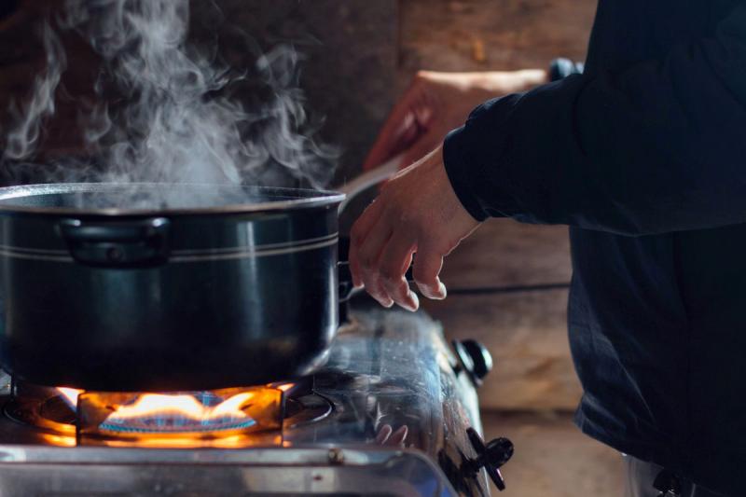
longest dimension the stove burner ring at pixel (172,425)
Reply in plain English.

close to 12.3 centimetres

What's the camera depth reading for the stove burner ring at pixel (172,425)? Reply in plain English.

98.2 centimetres.

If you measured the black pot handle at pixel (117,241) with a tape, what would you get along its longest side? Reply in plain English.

Around 7.7 centimetres, longest side.

